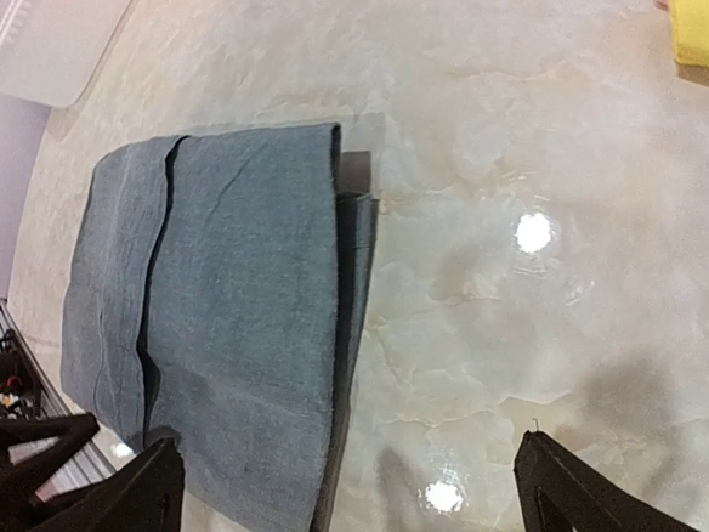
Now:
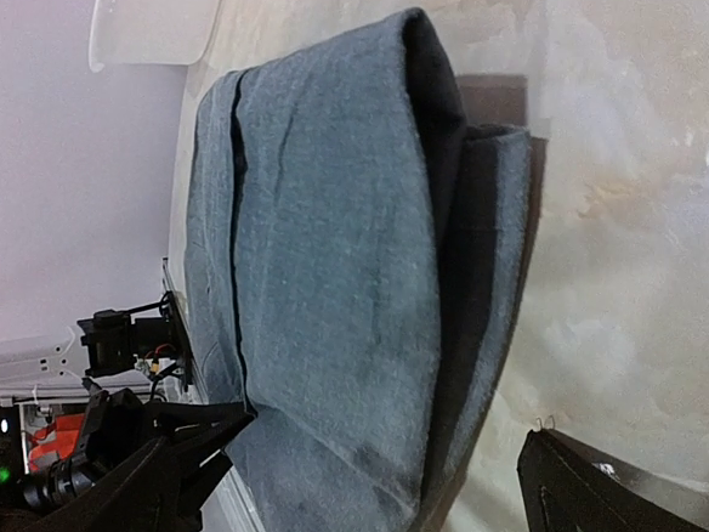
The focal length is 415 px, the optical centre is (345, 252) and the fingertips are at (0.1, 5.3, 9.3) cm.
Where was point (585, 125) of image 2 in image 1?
[385, 170]
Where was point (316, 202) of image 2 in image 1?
[248, 223]
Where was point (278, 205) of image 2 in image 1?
[208, 230]
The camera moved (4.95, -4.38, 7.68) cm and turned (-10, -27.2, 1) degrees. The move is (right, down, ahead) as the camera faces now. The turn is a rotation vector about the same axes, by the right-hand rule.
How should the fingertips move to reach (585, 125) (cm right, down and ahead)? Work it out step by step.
Match in image 1: (385, 170)
Lens distortion: too large to triangulate
Depth by eye ≈ 8.6 cm
Right of the camera ≈ 5.8 cm
Down from the camera ≈ -3.1 cm
Offset = (right, down, depth) - fingertips = (5.8, -3.1, 8.6) - (0.1, 5.3, 9.3) = (5.7, -8.4, -0.7) cm
Between the fingers? no
